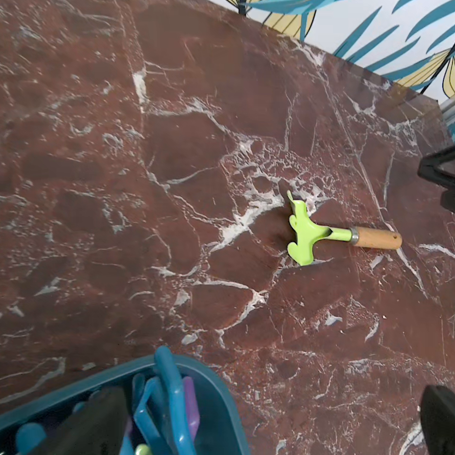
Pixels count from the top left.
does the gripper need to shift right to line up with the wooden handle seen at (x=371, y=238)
yep
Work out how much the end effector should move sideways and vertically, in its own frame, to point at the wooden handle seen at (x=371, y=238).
0.123 meters right / 0.105 meters down
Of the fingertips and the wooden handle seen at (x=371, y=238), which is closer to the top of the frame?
the wooden handle seen at (x=371, y=238)
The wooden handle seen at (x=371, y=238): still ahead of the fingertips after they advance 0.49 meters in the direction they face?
nope
